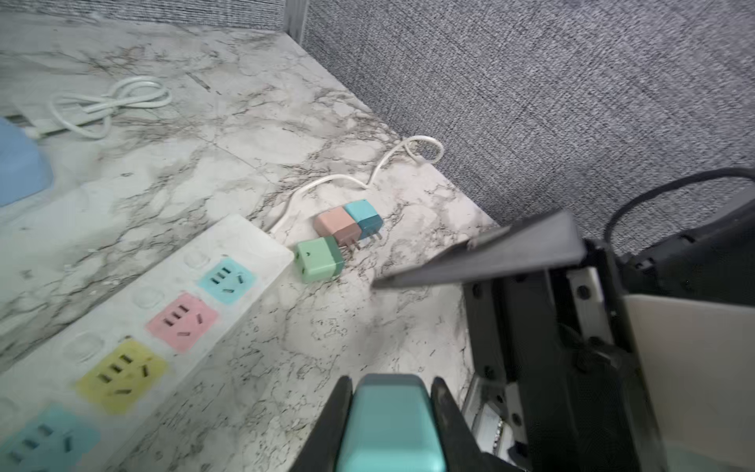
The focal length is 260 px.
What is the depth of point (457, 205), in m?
0.52
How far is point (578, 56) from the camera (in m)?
0.43
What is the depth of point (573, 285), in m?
0.11
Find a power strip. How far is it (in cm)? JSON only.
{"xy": [82, 392], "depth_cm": 15.6}
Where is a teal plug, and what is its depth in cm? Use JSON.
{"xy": [318, 258], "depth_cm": 28.4}
